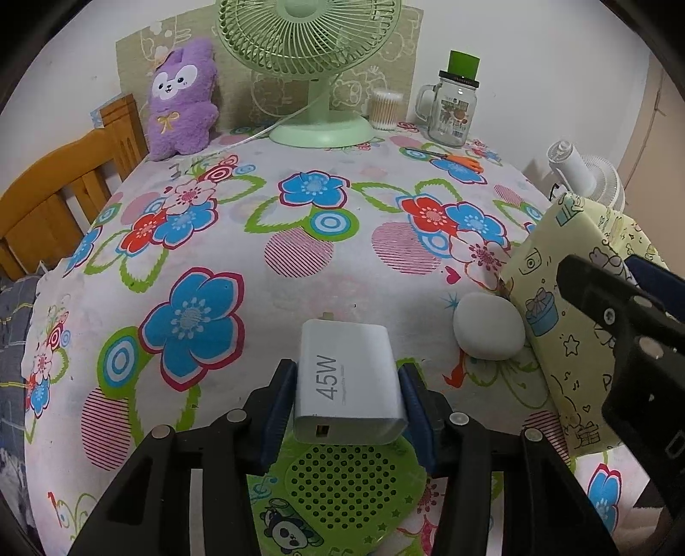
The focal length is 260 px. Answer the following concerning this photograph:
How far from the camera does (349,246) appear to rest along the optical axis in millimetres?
204

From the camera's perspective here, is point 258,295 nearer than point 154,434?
No

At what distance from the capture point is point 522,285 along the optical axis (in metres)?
0.16

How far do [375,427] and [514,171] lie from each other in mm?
498

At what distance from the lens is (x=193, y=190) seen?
25.4cm

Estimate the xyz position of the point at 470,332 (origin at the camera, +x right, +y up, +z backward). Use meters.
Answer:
(0.075, -0.020, -0.146)

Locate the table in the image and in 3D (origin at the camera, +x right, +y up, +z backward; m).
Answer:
(351,265), at (0.005, 0.024, -0.193)

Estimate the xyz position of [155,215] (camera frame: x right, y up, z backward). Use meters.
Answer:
(-0.211, 0.093, -0.226)

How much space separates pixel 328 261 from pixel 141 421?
0.563 ft

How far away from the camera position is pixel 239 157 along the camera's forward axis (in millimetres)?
305

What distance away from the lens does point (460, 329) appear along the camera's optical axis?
0.496ft

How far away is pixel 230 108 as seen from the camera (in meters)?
0.37

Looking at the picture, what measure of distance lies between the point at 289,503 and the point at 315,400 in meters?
0.06

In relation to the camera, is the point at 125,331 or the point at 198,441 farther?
the point at 125,331

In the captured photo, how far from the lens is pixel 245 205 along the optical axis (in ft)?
0.77

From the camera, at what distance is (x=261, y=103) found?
38.1cm

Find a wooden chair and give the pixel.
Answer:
(56, 197)

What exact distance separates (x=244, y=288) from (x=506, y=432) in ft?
0.65

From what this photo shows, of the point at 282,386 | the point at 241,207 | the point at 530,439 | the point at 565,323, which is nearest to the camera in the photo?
the point at 530,439
